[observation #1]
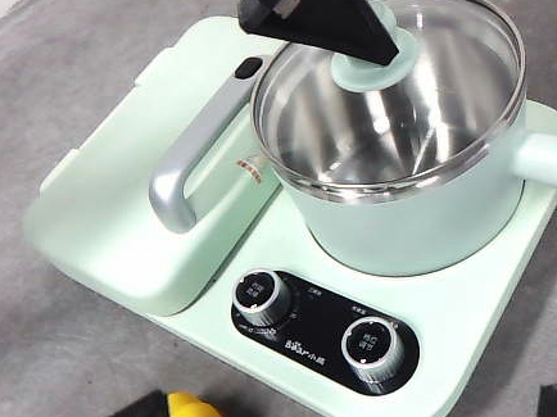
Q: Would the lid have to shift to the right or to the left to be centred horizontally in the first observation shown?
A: left
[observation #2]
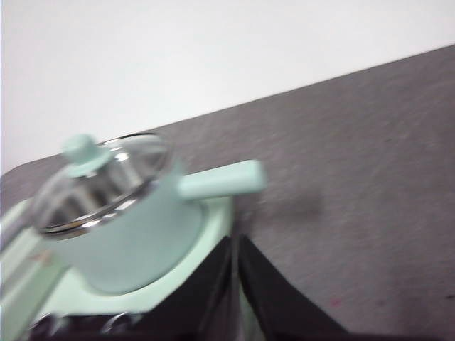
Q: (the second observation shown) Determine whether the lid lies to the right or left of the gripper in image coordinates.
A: left
